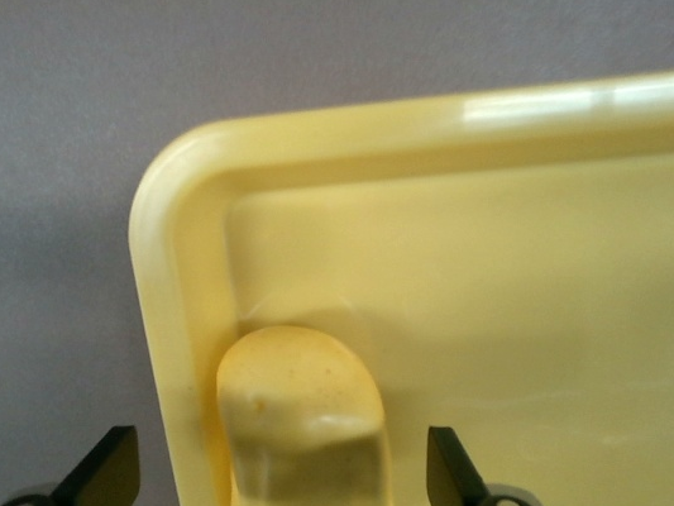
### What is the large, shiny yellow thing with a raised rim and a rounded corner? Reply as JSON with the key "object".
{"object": "tray"}

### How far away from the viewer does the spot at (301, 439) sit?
0.159 metres

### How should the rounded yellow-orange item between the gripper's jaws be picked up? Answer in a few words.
Grip its sides gently.

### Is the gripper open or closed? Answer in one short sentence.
The gripper is open.

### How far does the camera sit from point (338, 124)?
0.156 metres

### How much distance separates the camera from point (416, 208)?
0.184 metres

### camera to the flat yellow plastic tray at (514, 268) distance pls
0.187 metres

